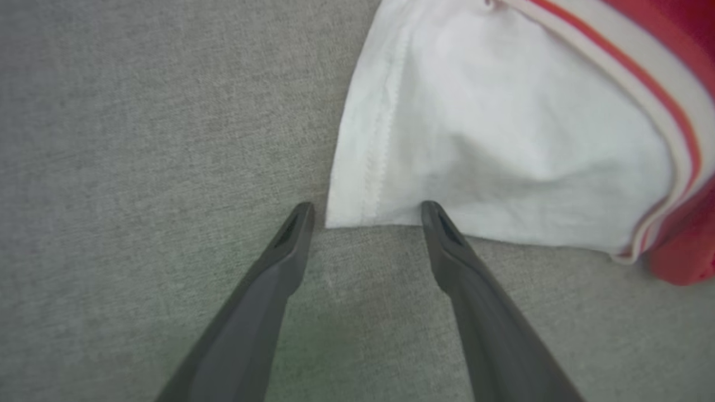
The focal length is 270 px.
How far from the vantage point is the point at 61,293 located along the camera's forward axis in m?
0.091

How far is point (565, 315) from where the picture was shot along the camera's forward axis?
0.110 meters

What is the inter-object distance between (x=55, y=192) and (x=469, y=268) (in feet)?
0.470

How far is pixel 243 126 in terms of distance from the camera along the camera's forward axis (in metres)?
0.103

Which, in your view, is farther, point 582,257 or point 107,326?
point 582,257

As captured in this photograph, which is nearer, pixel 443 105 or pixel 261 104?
pixel 443 105

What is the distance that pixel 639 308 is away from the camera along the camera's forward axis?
0.378 ft

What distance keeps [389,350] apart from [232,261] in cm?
6.7

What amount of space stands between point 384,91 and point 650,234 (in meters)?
0.116

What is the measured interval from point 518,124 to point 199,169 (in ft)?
0.360

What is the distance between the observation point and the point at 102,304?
0.302 ft

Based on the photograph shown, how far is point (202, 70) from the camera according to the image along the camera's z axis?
10.4cm

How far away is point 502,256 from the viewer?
0.108 m

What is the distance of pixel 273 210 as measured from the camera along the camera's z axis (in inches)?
3.96

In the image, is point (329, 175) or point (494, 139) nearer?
point (494, 139)

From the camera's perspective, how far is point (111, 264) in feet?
0.307

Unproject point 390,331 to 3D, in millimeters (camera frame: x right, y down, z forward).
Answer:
(13, 52, 102)

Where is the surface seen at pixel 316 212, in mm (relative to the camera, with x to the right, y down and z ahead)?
(-15, 7, 102)

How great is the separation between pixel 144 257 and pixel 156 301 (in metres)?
0.016

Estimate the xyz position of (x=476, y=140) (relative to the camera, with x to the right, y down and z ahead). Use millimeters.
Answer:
(36, -15, 80)

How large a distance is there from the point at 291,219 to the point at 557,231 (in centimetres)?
9.8
